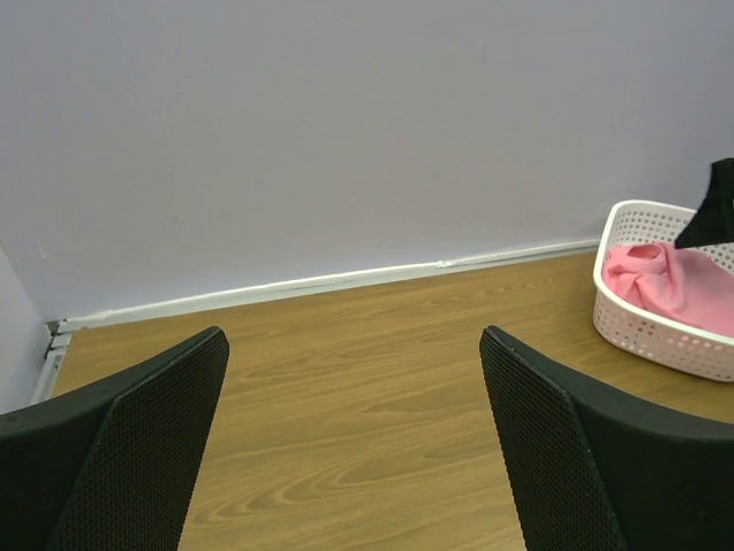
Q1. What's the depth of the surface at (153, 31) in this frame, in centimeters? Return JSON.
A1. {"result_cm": 48.5}

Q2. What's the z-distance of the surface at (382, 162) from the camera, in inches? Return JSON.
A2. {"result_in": 25.6}

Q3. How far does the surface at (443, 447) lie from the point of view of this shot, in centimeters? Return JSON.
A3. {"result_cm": 48.9}

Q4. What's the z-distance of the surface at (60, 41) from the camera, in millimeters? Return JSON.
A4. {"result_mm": 470}

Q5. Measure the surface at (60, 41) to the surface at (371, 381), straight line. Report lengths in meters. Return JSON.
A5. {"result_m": 0.509}

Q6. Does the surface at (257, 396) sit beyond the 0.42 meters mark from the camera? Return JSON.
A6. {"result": true}

